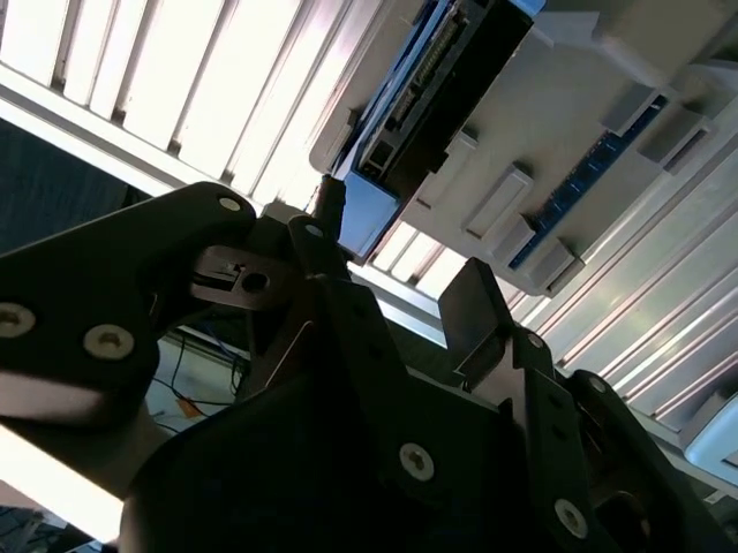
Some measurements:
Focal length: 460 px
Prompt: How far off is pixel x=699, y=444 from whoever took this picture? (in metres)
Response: 0.39 m from the camera.

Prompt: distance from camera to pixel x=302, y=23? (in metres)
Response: Somewhere near 0.27 m.

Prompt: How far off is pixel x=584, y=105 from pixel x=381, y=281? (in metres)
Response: About 0.18 m.

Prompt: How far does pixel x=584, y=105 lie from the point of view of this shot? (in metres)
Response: About 0.28 m from the camera.

